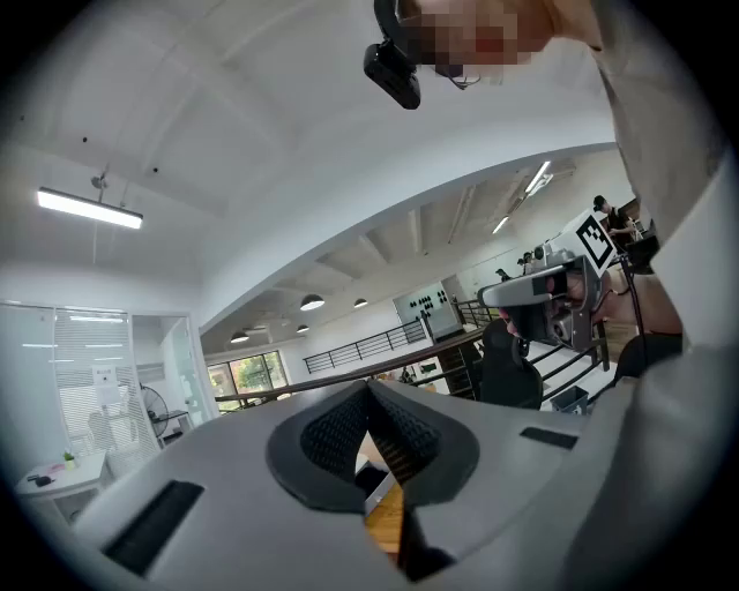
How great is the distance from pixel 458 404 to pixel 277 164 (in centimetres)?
275.4

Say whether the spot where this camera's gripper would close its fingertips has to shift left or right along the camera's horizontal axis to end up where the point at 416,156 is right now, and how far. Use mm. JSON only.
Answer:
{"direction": "right", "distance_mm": 411}

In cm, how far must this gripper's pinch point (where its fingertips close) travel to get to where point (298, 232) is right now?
176.0

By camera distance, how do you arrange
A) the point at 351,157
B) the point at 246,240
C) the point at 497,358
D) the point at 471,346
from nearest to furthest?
the point at 497,358 → the point at 471,346 → the point at 351,157 → the point at 246,240

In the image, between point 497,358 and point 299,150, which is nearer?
point 497,358

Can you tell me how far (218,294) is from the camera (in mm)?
1960

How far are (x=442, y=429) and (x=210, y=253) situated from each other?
3.328 metres

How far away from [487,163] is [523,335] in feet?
5.281

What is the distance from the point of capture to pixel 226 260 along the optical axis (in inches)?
77.37

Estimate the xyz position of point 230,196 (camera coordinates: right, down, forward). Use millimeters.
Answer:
(-2041, -1474, 1971)

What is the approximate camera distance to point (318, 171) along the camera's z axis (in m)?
1.575

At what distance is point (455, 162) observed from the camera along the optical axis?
1131 mm

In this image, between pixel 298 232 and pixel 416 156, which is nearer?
pixel 416 156

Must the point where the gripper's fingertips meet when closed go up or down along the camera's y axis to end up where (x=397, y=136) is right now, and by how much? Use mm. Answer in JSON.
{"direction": "up", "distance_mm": 1577}

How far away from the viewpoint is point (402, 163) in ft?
4.215

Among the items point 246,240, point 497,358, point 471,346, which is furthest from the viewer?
point 246,240

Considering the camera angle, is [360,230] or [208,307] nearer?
[360,230]

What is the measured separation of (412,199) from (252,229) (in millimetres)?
1881

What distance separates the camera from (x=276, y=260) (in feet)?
5.378

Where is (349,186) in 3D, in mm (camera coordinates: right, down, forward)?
(-173, -1010, 1441)

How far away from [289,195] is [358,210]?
938mm

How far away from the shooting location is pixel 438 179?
46.41 inches

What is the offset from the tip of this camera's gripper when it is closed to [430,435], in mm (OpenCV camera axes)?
(17, 2, -54)

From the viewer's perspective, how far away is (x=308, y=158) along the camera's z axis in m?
1.628

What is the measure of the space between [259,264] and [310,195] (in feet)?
3.037

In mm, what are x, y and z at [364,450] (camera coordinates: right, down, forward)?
(-17, 691, 623)

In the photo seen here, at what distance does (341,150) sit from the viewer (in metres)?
1.495
